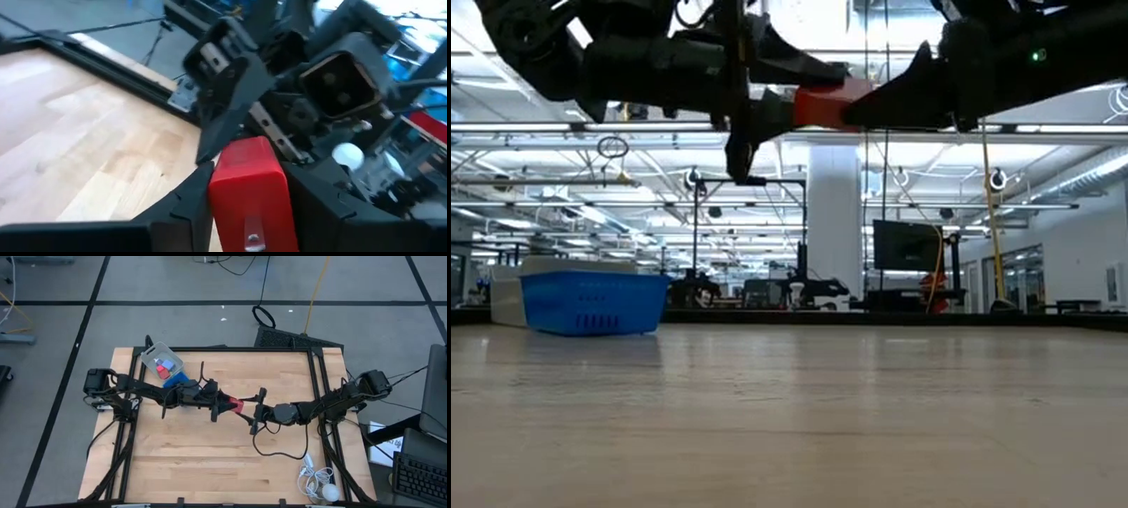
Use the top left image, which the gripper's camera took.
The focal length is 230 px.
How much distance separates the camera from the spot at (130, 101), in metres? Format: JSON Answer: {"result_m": 0.484}
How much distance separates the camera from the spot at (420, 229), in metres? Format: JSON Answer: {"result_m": 0.037}
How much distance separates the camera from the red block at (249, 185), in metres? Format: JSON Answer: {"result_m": 0.081}
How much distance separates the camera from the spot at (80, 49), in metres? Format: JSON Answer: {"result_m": 0.514}
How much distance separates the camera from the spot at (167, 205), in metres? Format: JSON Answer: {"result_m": 0.066}
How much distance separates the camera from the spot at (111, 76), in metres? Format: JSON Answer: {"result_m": 0.495}
